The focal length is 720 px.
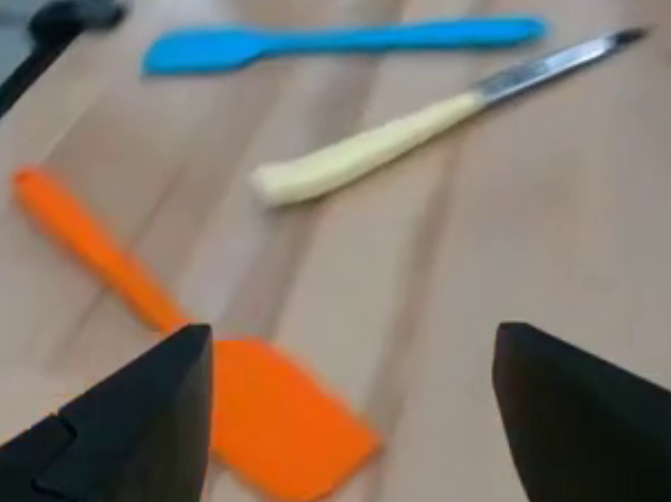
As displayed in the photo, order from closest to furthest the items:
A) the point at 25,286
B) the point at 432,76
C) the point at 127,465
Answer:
the point at 127,465 < the point at 25,286 < the point at 432,76

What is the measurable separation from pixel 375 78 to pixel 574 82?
0.093 metres

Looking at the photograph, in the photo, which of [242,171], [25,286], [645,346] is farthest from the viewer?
[242,171]

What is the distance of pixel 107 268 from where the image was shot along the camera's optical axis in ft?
0.883

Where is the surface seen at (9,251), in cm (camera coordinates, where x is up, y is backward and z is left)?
(0.0, -28.7, 13.5)

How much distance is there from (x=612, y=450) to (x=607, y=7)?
354mm

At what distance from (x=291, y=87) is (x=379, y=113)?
0.051m

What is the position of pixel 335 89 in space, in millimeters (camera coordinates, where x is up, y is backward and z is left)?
(79, -348, 0)

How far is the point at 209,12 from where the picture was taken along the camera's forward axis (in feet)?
1.344

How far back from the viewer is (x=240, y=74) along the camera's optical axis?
364 millimetres

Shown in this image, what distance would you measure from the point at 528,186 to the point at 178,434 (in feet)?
0.770

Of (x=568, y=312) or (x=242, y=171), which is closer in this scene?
(x=568, y=312)

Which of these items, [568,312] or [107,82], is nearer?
[568,312]

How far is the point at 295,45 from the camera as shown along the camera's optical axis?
370 mm

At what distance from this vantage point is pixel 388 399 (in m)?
0.231

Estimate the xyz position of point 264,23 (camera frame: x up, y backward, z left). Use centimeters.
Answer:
(12.9, -39.7, 4.0)

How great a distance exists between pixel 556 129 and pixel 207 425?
255mm

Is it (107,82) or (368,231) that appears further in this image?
(107,82)

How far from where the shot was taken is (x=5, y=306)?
0.875ft

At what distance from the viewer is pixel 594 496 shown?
8.1 centimetres

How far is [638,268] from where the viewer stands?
26.0cm

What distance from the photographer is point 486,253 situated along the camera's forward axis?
0.270m

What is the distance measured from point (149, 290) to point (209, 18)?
8.18 inches
